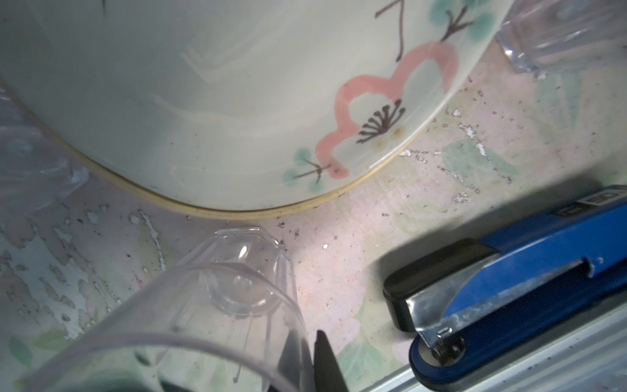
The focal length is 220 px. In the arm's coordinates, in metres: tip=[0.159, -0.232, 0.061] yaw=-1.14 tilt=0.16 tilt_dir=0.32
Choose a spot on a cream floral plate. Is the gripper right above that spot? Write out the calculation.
Cream floral plate: pixel (245, 104)
Spot straight below the gripper: (301, 268)
Error right in the image ≈ -0.024 m
Error up in the image ≈ 0.090 m
Image right, in the arm's axes = (cos(yaw), sin(yaw)) = (cos(-1.14), sin(-1.14)) = (0.418, -0.909)
Image up, in the arm's axes = (-sin(yaw), cos(yaw)) = (0.909, 0.418)
Move = error right × image right + error up × image up = -0.024 × (0.418, -0.909) + 0.090 × (0.909, 0.418) = (0.072, 0.059) m
Goal = tip + move = (0.159, -0.232) + (0.072, 0.059) = (0.231, -0.173) m
Length of the move = √(0.072² + 0.059²) = 0.093 m
Lined up (within 0.02 m)? 0.093 ≥ 0.02, so no
